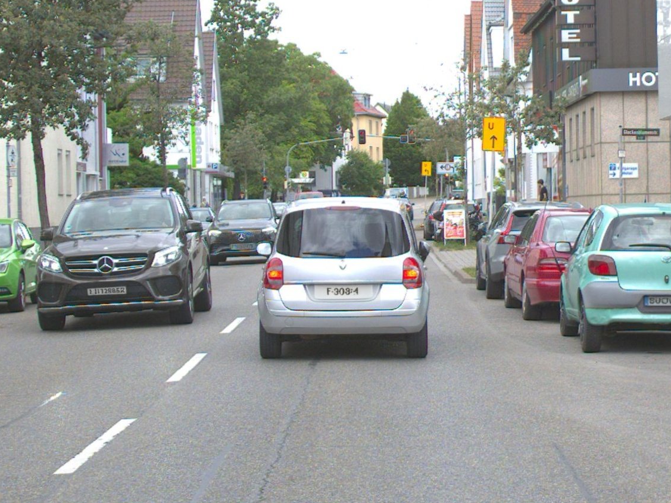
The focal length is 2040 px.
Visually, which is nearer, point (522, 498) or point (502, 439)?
point (522, 498)

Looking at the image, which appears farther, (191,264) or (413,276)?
(191,264)

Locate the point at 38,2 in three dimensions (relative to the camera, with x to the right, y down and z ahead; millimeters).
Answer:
(-5503, -4588, 37966)

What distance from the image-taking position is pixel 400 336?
19.0 m

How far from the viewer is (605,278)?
66.4 ft

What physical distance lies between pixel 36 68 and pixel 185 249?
41.8ft

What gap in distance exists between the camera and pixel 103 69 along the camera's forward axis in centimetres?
3933

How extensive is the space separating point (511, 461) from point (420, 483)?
112 centimetres

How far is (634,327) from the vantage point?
66.1ft

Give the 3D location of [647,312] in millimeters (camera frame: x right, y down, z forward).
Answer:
(3086, 605, 20101)

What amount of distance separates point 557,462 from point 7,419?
508 cm

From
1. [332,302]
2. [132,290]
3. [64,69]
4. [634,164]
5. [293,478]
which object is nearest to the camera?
[293,478]

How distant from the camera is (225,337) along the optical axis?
78.6 feet

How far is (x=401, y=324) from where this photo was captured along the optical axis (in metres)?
18.9

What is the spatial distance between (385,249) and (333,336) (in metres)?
0.94

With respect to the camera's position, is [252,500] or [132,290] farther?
[132,290]

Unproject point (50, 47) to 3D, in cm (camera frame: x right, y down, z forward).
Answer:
(-525, -373, 3781)

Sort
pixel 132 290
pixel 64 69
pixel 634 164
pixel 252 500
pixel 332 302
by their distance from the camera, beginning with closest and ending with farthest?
pixel 252 500
pixel 332 302
pixel 132 290
pixel 64 69
pixel 634 164

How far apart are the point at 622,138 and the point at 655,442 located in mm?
42986

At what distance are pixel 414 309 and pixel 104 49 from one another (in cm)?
2172

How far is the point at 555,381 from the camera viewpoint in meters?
18.0

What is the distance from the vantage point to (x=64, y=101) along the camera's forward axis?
3826 cm

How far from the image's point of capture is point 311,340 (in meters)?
19.0
